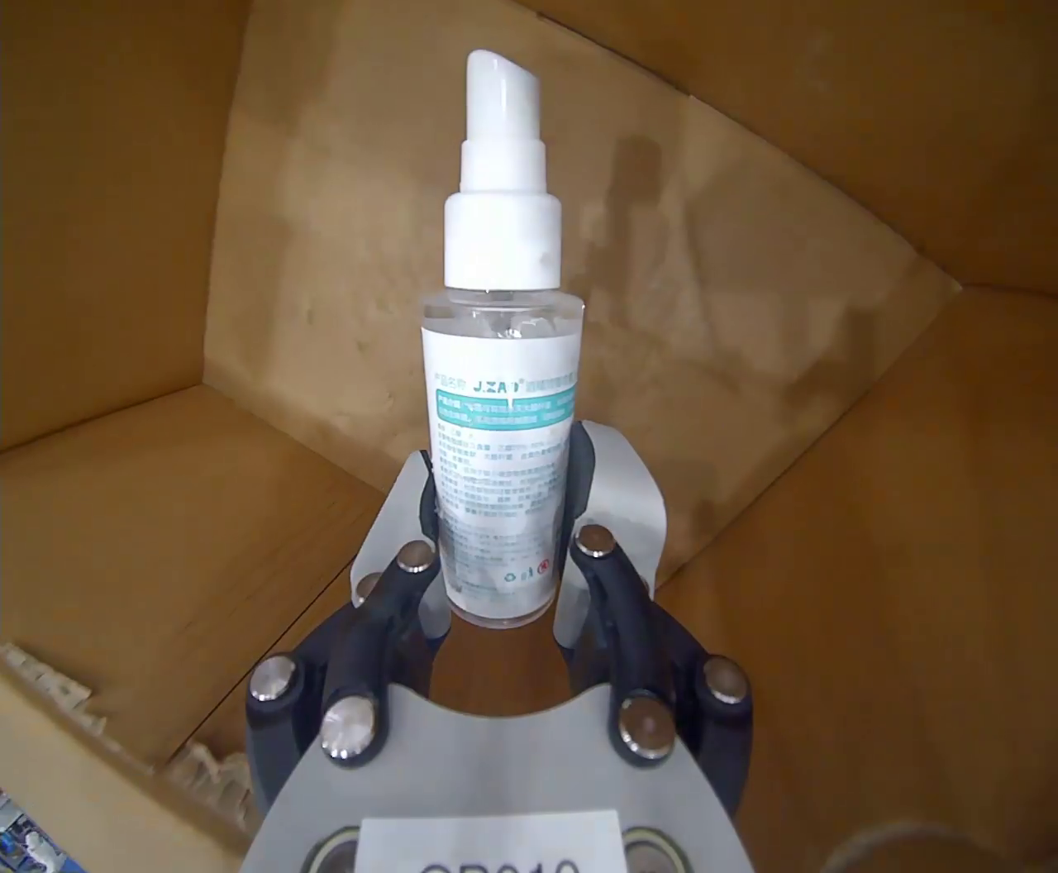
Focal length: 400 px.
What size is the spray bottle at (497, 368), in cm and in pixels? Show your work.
Physical size ≈ 13.0 cm
Opposite edges: (473, 621), (527, 71)
Size in the image = sqrt((527 - 473)^2 + (621 - 71)^2) = 553 px
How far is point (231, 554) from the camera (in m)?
0.167
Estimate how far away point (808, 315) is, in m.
0.147
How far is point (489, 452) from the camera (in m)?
0.092
